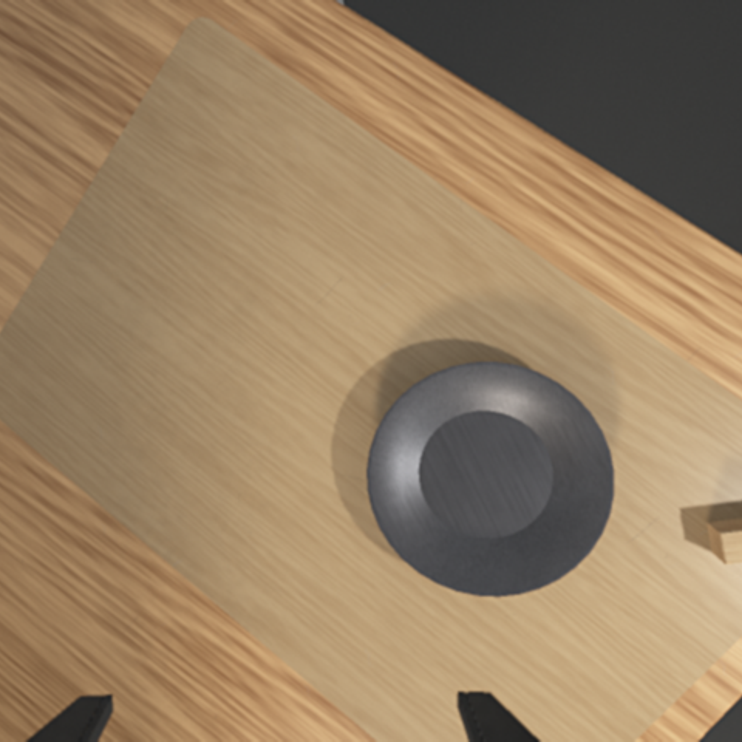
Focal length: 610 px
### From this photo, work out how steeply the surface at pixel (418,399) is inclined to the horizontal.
28°

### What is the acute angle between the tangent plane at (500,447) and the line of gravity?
90°

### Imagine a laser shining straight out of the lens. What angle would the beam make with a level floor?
82°

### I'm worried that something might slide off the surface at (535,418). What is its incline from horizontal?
26°

